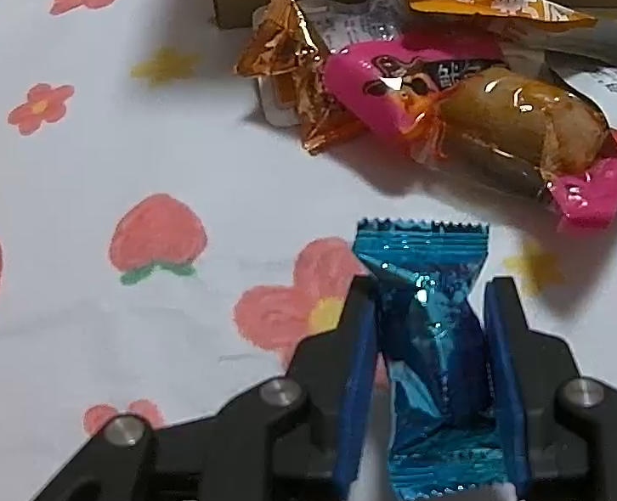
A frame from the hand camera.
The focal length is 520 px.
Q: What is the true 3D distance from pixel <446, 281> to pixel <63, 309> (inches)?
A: approximately 5.0 inches
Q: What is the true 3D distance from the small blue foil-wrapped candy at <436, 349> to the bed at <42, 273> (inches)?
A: approximately 5.5 inches
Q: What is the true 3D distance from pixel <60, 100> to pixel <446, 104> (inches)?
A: approximately 7.0 inches
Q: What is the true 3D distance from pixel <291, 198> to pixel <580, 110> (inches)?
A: approximately 4.1 inches
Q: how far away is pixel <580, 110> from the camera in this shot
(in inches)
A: approximately 5.9 inches
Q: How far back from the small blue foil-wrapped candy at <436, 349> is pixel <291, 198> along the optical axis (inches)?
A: approximately 2.9 inches
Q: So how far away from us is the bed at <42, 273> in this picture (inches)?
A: approximately 6.8 inches
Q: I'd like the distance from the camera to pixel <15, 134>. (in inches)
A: approximately 8.3 inches
